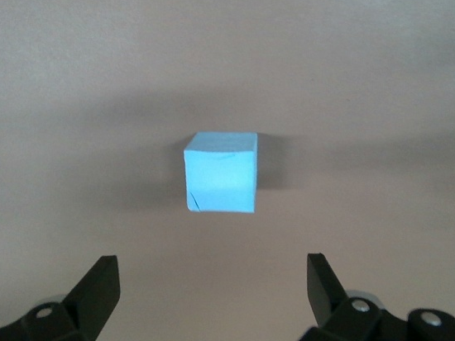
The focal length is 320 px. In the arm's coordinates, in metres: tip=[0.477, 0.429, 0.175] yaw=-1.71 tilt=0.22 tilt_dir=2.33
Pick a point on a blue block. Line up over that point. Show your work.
Blue block: pixel (220, 158)
Going straight down, the gripper lands at: (238, 175)
Error right in the image ~ -0.015 m
Error up in the image ~ 0.015 m
Image right, in the arm's axes = (cos(yaw), sin(yaw)) = (cos(-1.71), sin(-1.71)) = (-0.139, -0.990)
Image up, in the arm's axes = (-sin(yaw), cos(yaw)) = (0.990, -0.139)
Move = error right * image right + error up * image up = -0.015 * (-0.139, -0.990) + 0.015 * (0.990, -0.139) = (0.017, 0.013) m
New position = tip + move = (0.477, 0.429) + (0.017, 0.013) = (0.494, 0.442) m
Distance to move = sqrt(0.017**2 + 0.013**2) = 0.021 m
Already lined up (within 0.02 m)? 0.021 >= 0.02, so no
